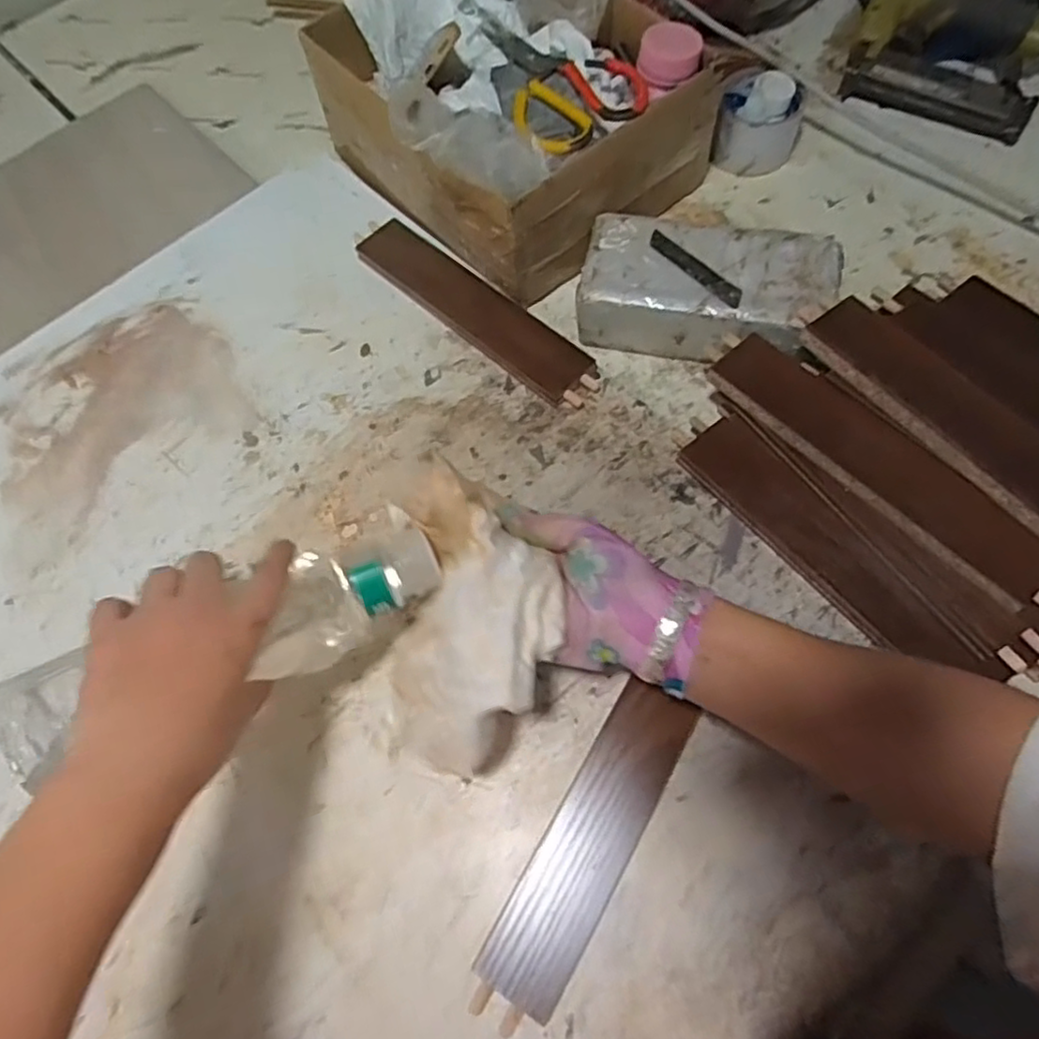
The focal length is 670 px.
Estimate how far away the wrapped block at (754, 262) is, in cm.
56.1
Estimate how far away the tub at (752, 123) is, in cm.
64.2
